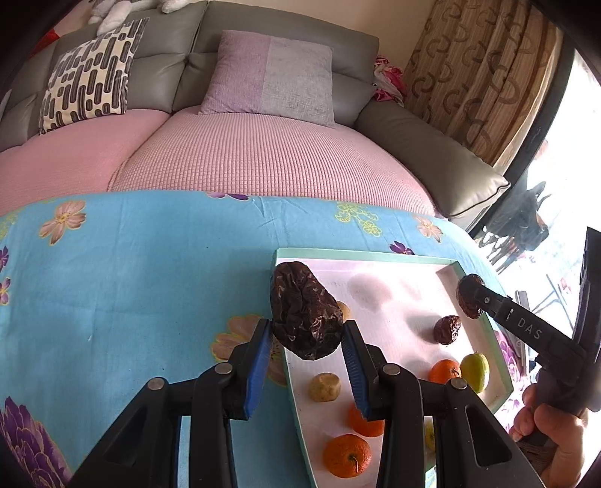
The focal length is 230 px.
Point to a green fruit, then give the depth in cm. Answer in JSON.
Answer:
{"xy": [475, 371], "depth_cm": 18.2}

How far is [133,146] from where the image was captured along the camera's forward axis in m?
0.38

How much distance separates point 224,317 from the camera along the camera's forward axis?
189mm

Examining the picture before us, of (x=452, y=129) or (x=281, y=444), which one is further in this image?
(x=452, y=129)

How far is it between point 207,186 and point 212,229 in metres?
0.12

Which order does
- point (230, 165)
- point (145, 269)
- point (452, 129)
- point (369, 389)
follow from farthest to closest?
point (452, 129) → point (230, 165) → point (145, 269) → point (369, 389)

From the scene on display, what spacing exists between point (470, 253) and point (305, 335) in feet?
1.55

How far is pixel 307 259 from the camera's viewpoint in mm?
233

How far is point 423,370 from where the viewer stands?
0.666ft

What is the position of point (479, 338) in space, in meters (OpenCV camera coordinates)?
(0.256, 0.108, 0.253)

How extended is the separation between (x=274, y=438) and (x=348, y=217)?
0.29 meters

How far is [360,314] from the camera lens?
228mm

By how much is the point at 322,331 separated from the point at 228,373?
4.9 cm

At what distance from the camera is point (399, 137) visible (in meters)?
0.64

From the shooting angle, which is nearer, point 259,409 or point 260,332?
point 260,332

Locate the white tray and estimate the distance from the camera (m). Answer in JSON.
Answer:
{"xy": [375, 257], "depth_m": 0.258}

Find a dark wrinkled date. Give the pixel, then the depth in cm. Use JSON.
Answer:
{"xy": [304, 309], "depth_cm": 11.2}

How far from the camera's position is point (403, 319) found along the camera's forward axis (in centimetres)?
24.1

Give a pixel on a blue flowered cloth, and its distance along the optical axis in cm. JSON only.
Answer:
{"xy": [131, 270], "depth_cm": 17.9}

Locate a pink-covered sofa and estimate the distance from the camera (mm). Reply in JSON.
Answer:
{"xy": [262, 149], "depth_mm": 394}

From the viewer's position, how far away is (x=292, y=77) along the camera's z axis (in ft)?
1.65

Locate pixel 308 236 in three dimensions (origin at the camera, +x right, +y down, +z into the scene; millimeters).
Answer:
(4, -34, 279)
